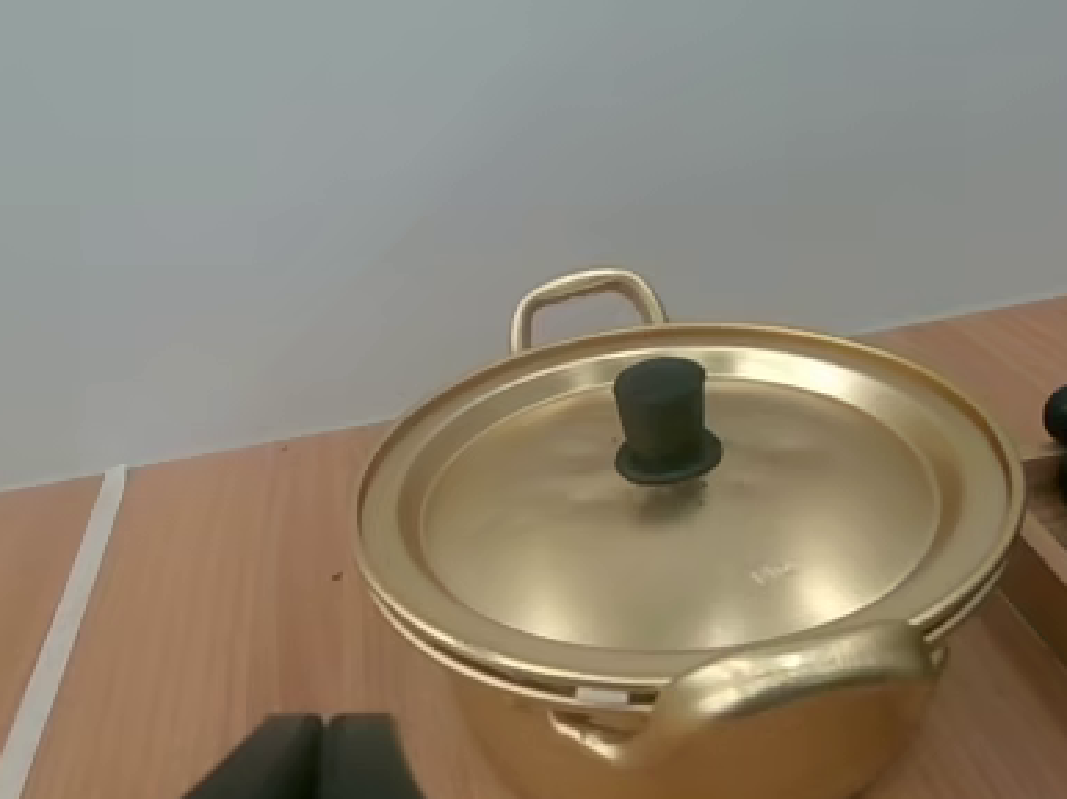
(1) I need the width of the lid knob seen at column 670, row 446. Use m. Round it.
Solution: Approx. 0.02 m.
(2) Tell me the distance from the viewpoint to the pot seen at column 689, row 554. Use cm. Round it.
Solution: Approx. 25 cm.
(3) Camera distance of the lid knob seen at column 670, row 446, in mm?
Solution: Approx. 273 mm.
